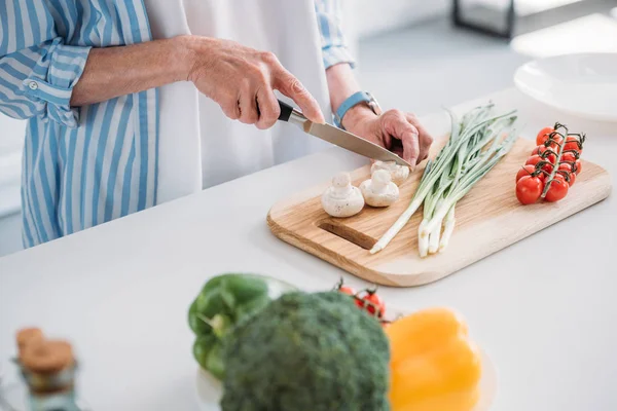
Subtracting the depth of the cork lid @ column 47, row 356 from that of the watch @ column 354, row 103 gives 80 centimeters.
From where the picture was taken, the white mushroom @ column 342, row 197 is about 144 centimeters away.
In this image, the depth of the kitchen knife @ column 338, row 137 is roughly 155 centimeters.
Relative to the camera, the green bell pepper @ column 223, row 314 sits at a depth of 111 centimeters.
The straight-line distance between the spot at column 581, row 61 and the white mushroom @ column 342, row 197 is 60 centimeters.
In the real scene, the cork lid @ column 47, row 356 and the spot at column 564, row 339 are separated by 57 centimeters, point to point.
